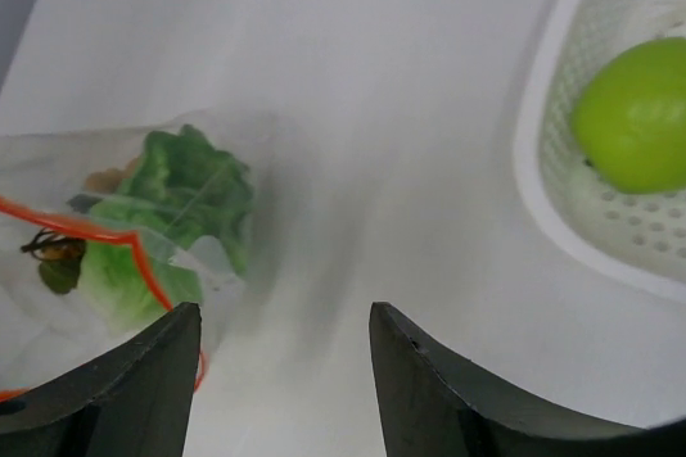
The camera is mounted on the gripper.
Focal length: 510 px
Lining my fingers up with the lime-green fruit located at 640,117 takes a sideways move of 176 mm right.
The z-distance from the camera to the lime-green fruit located at 640,117 is 249 mm.
